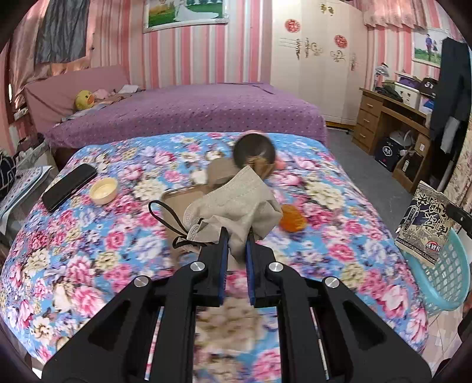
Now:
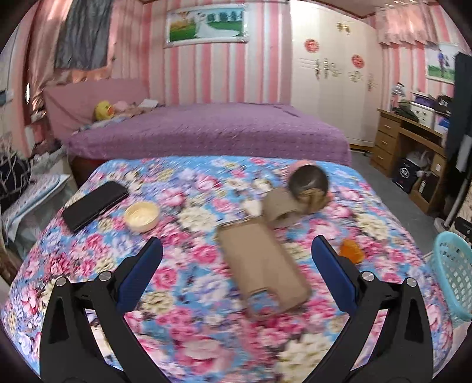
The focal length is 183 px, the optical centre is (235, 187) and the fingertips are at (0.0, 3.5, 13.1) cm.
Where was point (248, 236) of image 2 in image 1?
[189, 202]
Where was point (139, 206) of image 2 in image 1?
[103, 183]
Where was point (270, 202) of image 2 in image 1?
[212, 171]
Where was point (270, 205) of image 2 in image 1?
[212, 173]
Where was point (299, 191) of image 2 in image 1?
[244, 159]
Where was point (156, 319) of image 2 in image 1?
[104, 275]
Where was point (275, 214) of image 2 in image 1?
[213, 180]
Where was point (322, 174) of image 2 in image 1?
[268, 142]
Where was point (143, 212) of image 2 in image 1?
[106, 187]
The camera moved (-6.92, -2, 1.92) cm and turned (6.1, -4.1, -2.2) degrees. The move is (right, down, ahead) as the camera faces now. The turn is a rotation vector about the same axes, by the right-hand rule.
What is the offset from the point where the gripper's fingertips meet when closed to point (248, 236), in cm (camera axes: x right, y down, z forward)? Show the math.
In image 1: (189, 202)
Lens distortion: small
Without the rotation = (189, 202) rotated by (-6.1, 4.1, 2.2) degrees = (201, 220)
Disparity in x = 201 - 248 = -47 px
Pixels from centre = 201 - 235 = -34 px
Depth = (focal length · move right - pixels from centre · move ahead) / disparity = (183 · (-6.92) - (-34) · 1.92) / (-47) = (-1266.36 - (-65.28)) / (-47) = -1201.08 / (-47) = 25.6 cm
Right of the camera ≈ 1.9 cm
Down from the camera ≈ 7.0 cm
Offset = (right, down, depth) - fingertips = (1.9, 7.0, 25.6) - (0.0, 3.5, 13.1) = (1.9, 3.5, 12.5) cm
Between the fingers? no
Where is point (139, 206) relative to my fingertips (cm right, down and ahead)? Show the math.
In image 1: (103, 183)
Lens distortion: too large to triangulate
Depth ≈ 28.1 cm
Right of the camera ≈ -16.4 cm
Down from the camera ≈ 3.3 cm
Offset = (right, down, depth) - fingertips = (-16.4, 3.3, 28.1) - (0.0, 3.5, 13.1) = (-16.4, -0.2, 15.0) cm
Between the fingers? no
